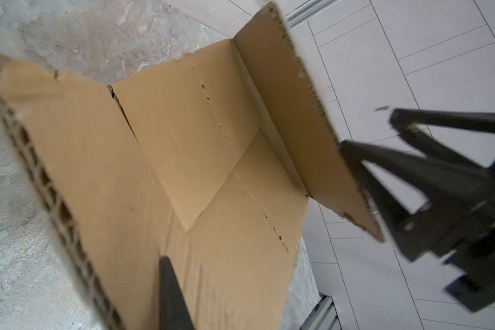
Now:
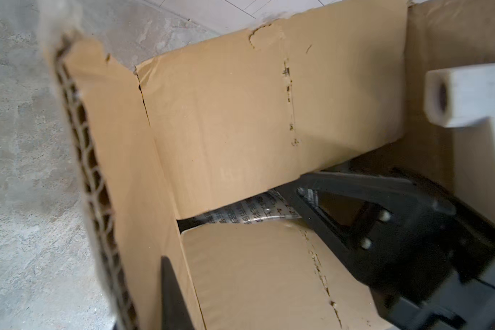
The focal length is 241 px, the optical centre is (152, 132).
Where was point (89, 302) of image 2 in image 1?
[72, 317]
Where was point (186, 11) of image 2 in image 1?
out of view
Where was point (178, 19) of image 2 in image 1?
[160, 4]
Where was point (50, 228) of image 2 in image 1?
[21, 232]
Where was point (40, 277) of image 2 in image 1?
[10, 293]
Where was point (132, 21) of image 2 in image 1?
[110, 2]
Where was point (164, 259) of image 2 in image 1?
on the gripper
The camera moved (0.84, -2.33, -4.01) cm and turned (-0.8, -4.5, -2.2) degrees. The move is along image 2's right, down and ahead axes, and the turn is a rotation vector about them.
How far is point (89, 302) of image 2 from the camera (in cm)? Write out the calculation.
In image 1: (72, 317)
Lens distortion: small, but non-square pixels can throw off triangulation
Depth by eye ~ 30.8 cm
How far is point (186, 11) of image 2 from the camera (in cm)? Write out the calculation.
In image 1: out of view, so can't triangulate
Depth by eye ~ 61.0 cm
